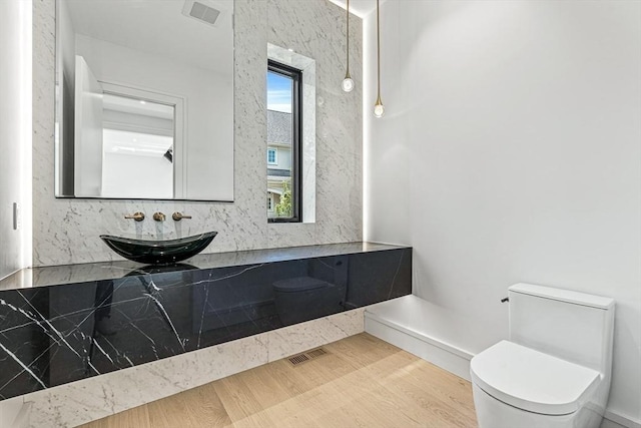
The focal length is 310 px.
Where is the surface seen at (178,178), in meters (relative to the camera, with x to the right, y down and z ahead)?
(-0.90, -0.22, 1.96)

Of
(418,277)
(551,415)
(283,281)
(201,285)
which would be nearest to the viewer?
(551,415)

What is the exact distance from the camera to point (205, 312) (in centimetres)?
147

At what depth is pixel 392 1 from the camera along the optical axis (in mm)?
2547

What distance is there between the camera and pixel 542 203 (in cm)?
167

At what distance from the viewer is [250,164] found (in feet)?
7.28

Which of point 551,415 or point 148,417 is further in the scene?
point 148,417

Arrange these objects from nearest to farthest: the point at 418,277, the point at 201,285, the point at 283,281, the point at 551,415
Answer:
the point at 551,415
the point at 201,285
the point at 283,281
the point at 418,277

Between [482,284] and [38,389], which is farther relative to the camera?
[482,284]

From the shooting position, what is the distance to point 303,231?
2486mm

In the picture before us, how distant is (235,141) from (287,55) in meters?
0.87

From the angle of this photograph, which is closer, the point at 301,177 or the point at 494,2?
the point at 494,2

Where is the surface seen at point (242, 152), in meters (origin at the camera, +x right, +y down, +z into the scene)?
(-0.55, -0.43, 2.19)

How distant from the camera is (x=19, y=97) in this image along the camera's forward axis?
152 centimetres

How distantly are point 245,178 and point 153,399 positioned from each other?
57.9 inches

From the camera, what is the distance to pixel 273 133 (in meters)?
2.56

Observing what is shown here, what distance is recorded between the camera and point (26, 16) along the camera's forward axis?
5.14 ft

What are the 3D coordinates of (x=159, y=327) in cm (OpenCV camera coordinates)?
(-71, 50, 136)

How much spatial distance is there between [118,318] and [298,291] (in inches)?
34.6

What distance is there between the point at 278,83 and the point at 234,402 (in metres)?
2.36

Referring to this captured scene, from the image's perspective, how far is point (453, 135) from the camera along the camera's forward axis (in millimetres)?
2096

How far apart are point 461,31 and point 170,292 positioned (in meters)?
2.32

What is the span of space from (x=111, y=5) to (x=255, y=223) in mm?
1525
